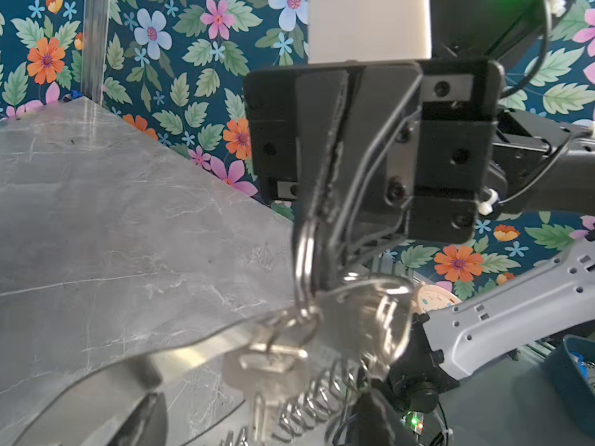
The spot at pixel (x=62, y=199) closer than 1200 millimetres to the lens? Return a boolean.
True

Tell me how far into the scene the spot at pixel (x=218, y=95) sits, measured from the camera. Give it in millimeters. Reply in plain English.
Looking through the camera, the spot at pixel (x=218, y=95) is about 720 millimetres away.

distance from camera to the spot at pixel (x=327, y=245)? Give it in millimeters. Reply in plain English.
The spot at pixel (x=327, y=245) lies at roughly 92 millimetres from the camera.

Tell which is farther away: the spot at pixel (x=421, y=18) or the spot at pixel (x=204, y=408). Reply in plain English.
Of the spot at pixel (x=421, y=18) and the spot at pixel (x=204, y=408), the camera is farther from the spot at pixel (x=204, y=408).

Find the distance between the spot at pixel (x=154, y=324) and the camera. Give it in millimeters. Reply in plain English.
From the lens, the spot at pixel (x=154, y=324) is about 471 millimetres away.

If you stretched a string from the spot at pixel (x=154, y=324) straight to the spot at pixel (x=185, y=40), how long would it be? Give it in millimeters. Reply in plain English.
Taking depth into account, the spot at pixel (x=154, y=324) and the spot at pixel (x=185, y=40) are 510 millimetres apart.

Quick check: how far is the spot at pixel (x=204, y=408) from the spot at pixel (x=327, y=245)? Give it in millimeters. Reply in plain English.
The distance of the spot at pixel (x=204, y=408) from the spot at pixel (x=327, y=245) is about 411 millimetres.

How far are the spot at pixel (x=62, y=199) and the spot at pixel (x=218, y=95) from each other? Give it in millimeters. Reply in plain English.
Taking depth into account, the spot at pixel (x=62, y=199) and the spot at pixel (x=218, y=95) are 349 millimetres apart.

